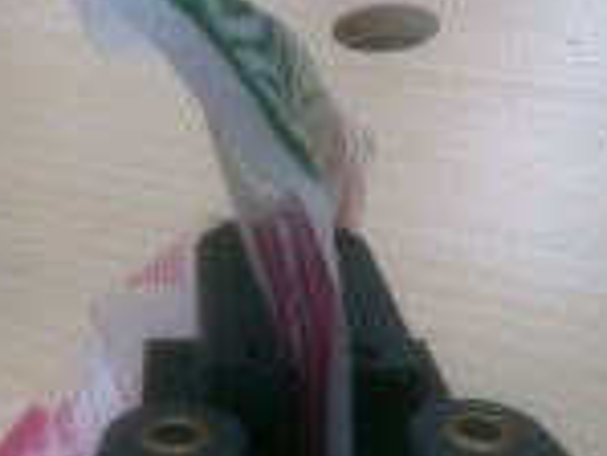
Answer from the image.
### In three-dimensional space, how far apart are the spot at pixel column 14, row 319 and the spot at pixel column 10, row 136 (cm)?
12.1cm.

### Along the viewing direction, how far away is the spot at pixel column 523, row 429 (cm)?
7.4cm.

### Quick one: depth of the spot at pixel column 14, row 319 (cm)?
29.2cm.

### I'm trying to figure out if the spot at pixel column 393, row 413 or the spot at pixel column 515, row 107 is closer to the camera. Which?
The spot at pixel column 393, row 413.

